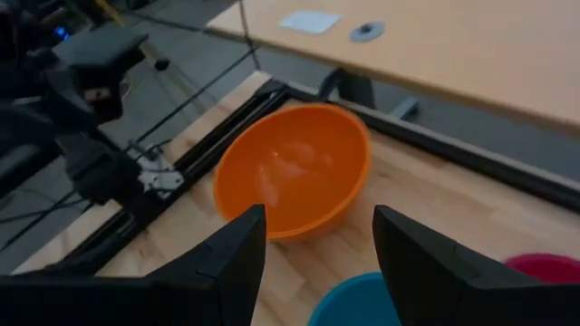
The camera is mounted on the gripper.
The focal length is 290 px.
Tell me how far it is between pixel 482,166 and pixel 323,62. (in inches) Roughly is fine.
Pixel 482,166 and pixel 323,62 sit about 15in from each other.
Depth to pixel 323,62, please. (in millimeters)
Pixel 323,62 lies at roughly 649mm from the camera.
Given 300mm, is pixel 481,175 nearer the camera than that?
No.
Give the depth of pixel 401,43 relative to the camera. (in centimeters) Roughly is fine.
Looking through the camera, pixel 401,43 is about 57cm away.
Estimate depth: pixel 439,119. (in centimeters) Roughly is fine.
Relative to the camera, pixel 439,119 sits at a depth of 144cm.
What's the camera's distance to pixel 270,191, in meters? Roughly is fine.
The camera is separated from pixel 270,191 by 0.46m.
